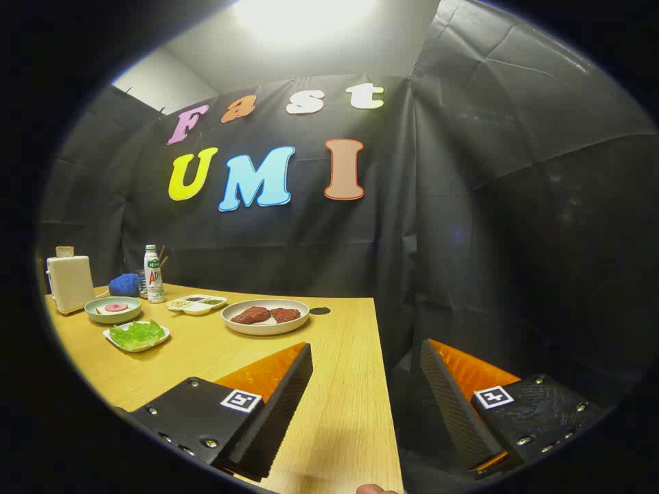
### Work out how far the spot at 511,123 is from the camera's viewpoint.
39.3 centimetres

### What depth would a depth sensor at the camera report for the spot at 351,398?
17.6 centimetres

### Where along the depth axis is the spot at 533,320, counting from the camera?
34.0 centimetres

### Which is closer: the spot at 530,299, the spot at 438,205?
The spot at 530,299

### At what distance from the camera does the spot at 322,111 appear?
68.7 centimetres

